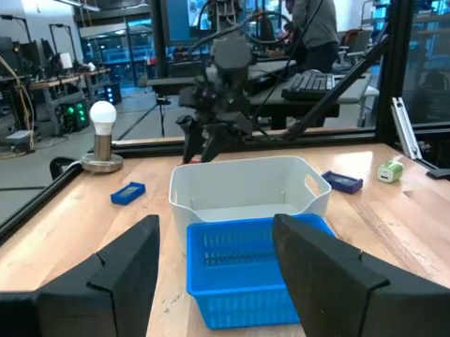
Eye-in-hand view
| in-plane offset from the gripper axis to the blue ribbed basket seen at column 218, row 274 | 2.6 cm to the right, 17.6 cm down. |
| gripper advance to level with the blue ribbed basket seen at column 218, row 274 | 19.2 cm. |
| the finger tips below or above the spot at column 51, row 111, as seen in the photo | Below. |
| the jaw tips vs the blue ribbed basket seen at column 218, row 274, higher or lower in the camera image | Higher. |
